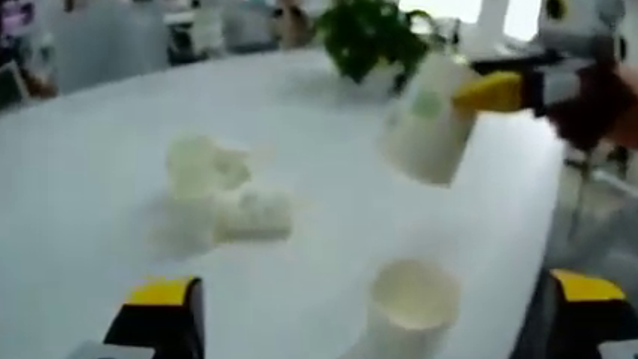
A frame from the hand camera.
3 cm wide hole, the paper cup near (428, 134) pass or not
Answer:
Nope.
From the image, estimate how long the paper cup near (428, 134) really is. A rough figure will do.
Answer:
About 9 cm.
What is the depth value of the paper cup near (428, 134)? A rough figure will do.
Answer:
About 22 cm.
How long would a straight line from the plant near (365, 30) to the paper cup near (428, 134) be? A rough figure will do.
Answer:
About 61 cm.
